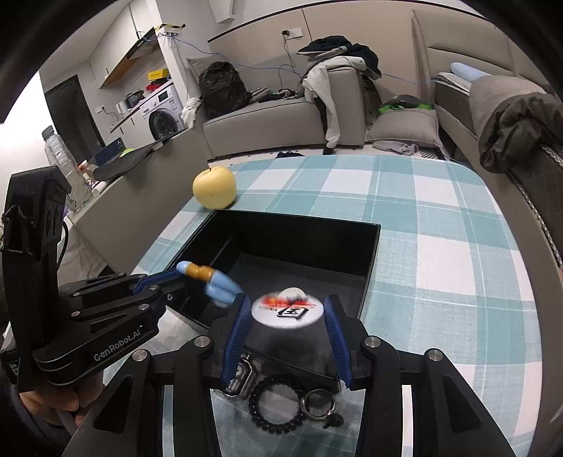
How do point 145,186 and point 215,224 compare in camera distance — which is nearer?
point 215,224

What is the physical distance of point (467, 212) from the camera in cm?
22.8

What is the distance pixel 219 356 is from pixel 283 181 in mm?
351

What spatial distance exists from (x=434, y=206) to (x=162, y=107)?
2264 millimetres

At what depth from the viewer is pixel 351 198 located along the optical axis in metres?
0.303

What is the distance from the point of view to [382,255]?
0.222m

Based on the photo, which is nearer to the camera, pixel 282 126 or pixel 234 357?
pixel 234 357

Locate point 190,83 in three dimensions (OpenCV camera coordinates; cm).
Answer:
(-85.6, -141.0, 136.8)

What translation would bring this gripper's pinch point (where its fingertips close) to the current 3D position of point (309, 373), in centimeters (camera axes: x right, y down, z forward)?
(1.0, 3.1, -3.1)

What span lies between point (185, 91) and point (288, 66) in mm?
902

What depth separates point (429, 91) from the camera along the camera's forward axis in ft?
3.377

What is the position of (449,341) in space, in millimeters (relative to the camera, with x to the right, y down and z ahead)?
(142, 86, 137)

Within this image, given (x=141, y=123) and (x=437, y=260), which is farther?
(x=141, y=123)

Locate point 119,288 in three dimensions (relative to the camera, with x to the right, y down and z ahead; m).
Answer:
(-0.134, 0.036, 0.131)

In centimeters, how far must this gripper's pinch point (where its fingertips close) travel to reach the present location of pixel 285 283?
9.8

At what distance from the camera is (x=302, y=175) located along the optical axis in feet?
1.255

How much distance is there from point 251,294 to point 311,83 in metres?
1.138

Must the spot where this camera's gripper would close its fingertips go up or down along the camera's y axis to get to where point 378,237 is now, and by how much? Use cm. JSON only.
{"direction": "up", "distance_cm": 4.1}

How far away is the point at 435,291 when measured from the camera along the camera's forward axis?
0.574ft

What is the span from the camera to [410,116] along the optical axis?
3.322ft

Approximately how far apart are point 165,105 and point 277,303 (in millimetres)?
2222

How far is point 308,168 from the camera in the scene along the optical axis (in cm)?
39.8

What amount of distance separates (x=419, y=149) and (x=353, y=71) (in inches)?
23.33

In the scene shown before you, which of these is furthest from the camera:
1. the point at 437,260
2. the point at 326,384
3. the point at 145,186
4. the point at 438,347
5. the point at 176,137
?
the point at 176,137

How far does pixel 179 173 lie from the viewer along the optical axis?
1.443 ft

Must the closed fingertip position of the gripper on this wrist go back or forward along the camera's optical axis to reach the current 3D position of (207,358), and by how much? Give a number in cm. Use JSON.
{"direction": "back", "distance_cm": 6.1}

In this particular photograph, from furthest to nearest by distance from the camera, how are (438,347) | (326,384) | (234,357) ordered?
(438,347) > (326,384) > (234,357)
